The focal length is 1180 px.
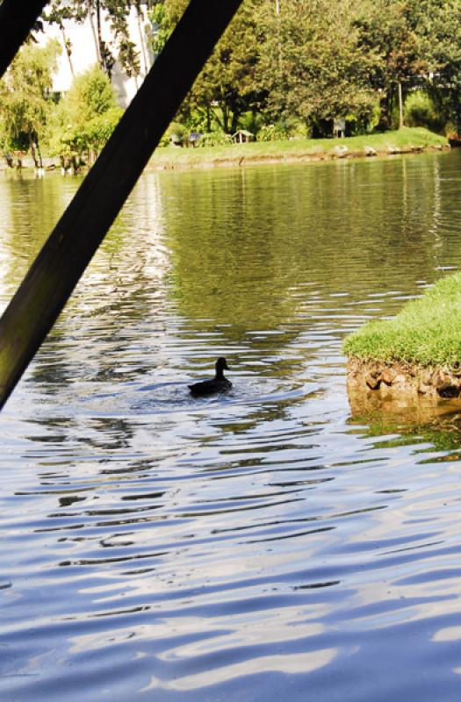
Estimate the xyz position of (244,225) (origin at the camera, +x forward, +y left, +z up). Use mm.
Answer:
(35000, -417, 3710)

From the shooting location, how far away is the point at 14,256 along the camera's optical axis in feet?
98.2

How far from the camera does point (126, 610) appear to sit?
5781 mm

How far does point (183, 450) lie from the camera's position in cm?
988

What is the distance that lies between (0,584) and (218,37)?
12.0 feet

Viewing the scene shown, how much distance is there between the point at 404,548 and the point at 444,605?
941mm

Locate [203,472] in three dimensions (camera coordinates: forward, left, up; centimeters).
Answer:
(897, 21, -92)

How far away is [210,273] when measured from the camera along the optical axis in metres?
24.5

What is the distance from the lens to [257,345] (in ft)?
50.9

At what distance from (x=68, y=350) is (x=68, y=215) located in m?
12.1

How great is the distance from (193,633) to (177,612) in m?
0.31

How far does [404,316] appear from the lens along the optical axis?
1293 cm

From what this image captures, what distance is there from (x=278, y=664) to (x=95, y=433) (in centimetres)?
597

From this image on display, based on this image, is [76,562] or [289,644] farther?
[76,562]

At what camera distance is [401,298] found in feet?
62.0

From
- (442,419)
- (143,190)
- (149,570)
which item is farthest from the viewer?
(143,190)

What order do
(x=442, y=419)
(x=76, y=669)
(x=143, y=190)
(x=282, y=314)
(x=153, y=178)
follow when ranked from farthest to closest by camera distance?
(x=153, y=178) → (x=143, y=190) → (x=282, y=314) → (x=442, y=419) → (x=76, y=669)

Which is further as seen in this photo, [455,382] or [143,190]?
[143,190]

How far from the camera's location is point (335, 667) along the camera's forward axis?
5.01 m

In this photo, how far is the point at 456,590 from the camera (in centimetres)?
574

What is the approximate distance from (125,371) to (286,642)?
8.82 meters

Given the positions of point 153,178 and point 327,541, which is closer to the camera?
point 327,541

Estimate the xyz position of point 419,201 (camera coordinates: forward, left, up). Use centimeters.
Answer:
(3869, -619, 491)
